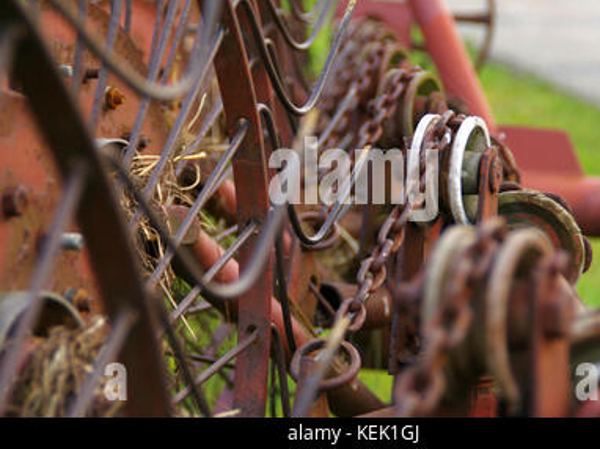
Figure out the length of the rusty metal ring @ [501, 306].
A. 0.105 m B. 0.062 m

A. 0.105 m

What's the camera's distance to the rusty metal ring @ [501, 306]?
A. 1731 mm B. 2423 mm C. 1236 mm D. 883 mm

D. 883 mm

